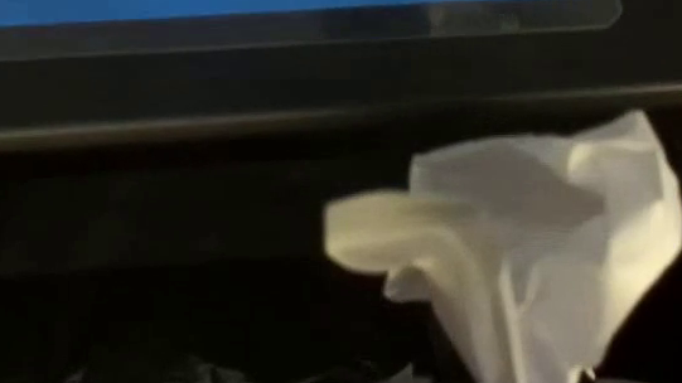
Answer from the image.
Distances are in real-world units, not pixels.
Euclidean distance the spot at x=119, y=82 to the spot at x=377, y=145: 53 mm
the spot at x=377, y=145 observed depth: 190 mm
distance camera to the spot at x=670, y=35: 187 mm
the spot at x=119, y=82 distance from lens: 183 mm
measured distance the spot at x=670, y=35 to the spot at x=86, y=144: 118 mm
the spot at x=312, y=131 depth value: 183 mm
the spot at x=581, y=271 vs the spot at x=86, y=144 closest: the spot at x=581, y=271
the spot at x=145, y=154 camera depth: 187 mm
